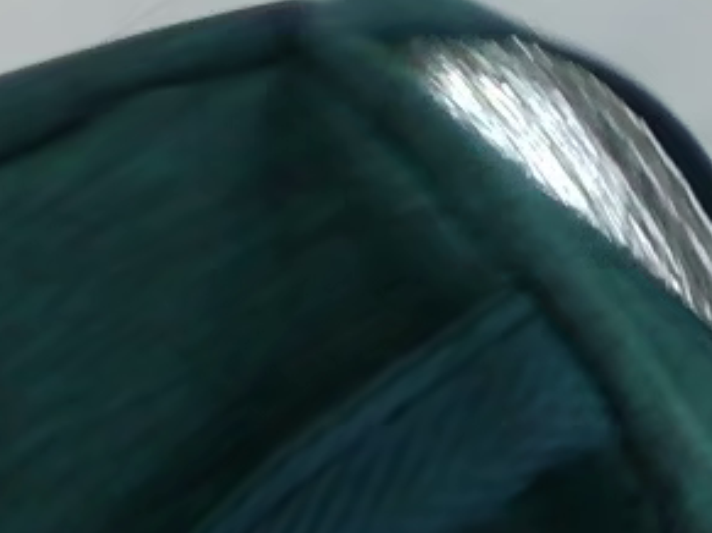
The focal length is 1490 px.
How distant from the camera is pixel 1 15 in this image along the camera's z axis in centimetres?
57.7

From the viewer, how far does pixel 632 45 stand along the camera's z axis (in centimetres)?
92.2

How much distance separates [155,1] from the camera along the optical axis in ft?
2.036

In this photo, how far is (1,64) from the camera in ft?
1.999
